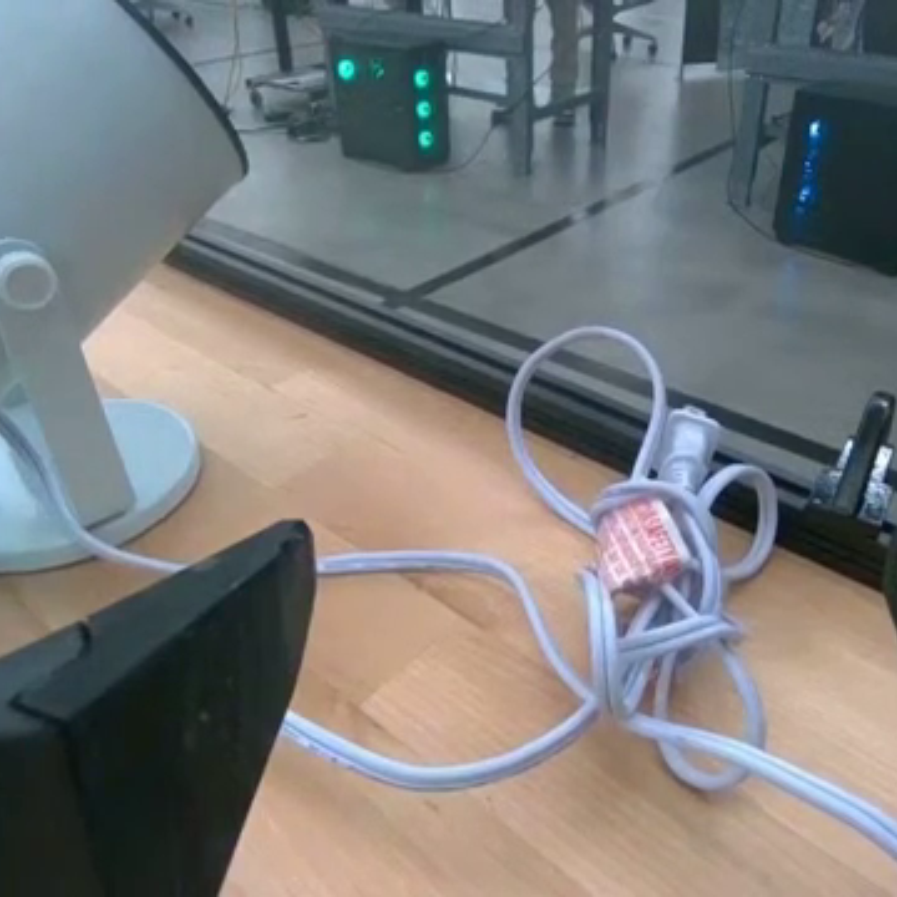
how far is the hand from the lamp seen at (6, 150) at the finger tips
0.235 metres
